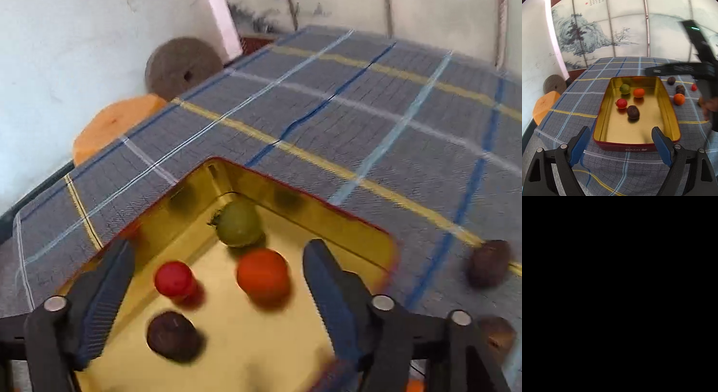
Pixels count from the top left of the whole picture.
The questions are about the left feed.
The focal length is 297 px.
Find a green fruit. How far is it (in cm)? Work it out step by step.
Pixel: (237, 222)
Endpoints: (219, 239), (259, 213)
Apparent size = sqrt((259 - 219)**2 + (239 - 213)**2) = 48 px
Real size ~ 3.7 cm
Distance from the camera = focal length * real size / apparent size = 297 * 3.7 / 48 = 22.9 cm
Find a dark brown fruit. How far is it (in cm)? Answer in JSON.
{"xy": [172, 335], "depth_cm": 17.2}
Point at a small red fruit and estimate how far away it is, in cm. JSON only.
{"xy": [174, 278], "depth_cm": 20.6}
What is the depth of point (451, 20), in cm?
56.9
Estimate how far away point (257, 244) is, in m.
0.234
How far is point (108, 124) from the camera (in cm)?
90.9
